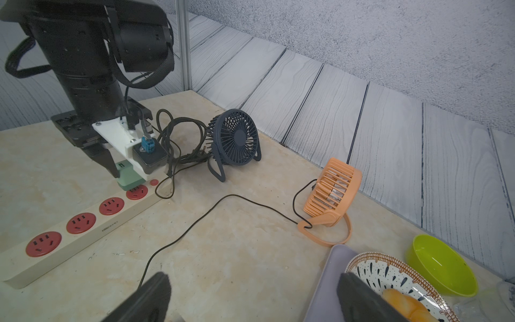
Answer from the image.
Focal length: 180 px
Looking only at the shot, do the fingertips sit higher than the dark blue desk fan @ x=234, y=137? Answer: No.
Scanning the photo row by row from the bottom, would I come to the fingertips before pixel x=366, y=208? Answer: Yes.
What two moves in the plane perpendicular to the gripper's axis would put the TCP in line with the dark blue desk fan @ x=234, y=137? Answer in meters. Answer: The gripper should go 0.053 m left and 0.034 m down.
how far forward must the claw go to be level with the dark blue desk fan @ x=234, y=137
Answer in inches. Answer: About 13.7 in.
